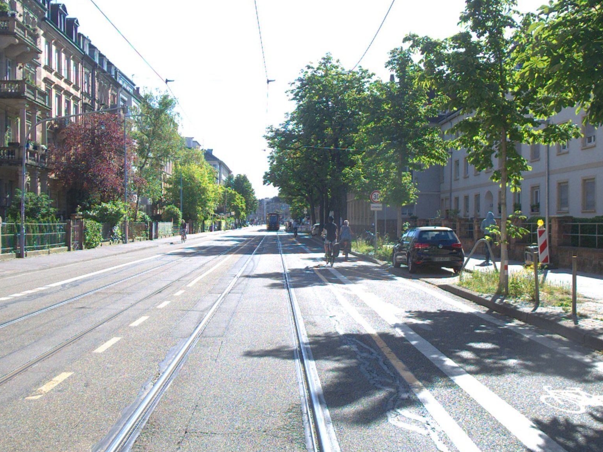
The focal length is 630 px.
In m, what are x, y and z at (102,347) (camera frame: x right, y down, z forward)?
(-2.36, 1.38, 7.45)

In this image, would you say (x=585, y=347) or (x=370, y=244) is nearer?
(x=585, y=347)

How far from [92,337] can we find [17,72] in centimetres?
3700

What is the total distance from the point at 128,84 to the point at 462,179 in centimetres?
4302

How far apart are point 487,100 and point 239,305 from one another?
710 centimetres

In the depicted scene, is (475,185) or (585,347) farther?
(475,185)

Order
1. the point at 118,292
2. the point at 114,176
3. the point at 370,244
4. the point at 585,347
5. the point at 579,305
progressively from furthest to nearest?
the point at 114,176 → the point at 370,244 → the point at 118,292 → the point at 579,305 → the point at 585,347

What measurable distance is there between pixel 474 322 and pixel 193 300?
5.20 meters

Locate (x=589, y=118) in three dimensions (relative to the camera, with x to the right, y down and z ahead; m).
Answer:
(4.15, -1.49, 9.17)

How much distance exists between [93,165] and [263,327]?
3569 cm

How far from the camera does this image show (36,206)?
3421cm

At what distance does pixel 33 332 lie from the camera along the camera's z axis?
847 cm

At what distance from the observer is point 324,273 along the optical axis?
18.6 meters

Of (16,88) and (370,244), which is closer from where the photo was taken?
(370,244)

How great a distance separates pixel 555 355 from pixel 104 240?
35.0 metres

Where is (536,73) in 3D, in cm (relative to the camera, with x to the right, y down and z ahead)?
(318, -197, 860)

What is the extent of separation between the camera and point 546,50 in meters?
8.61

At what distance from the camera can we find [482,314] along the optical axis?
10.8 meters

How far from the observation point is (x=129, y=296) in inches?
495

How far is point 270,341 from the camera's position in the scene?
795 cm

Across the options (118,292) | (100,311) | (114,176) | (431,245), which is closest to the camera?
(100,311)

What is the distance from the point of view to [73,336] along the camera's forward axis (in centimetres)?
844

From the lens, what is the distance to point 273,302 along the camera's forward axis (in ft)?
38.5
